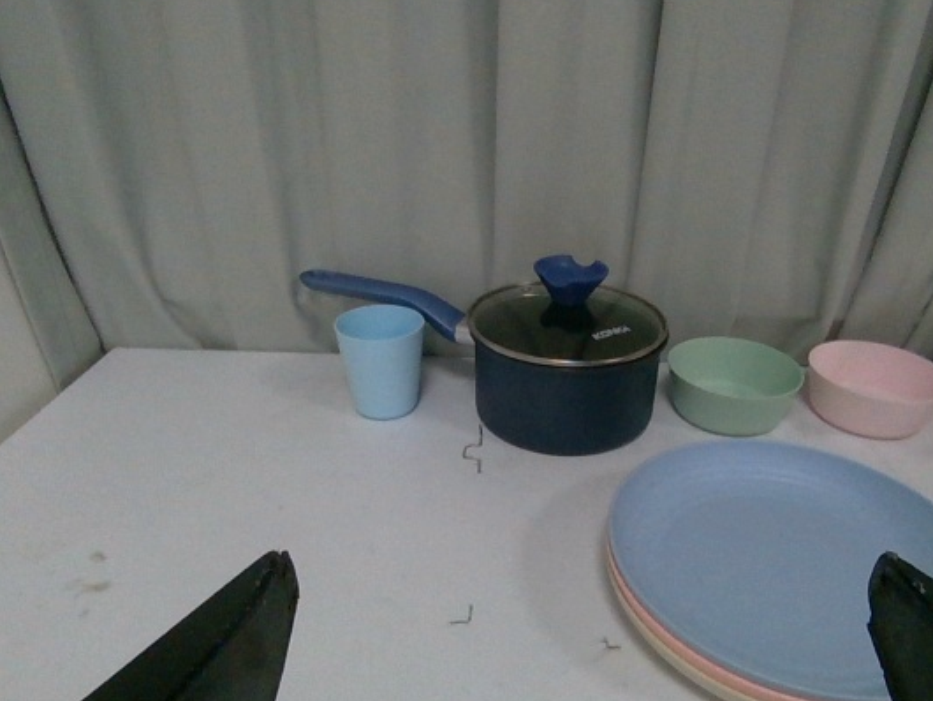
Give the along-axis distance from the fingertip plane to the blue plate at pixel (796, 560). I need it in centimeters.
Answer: 27.0 cm.
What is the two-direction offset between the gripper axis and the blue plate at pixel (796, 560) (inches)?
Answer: Right by 7.2 in; down by 9.7 in.
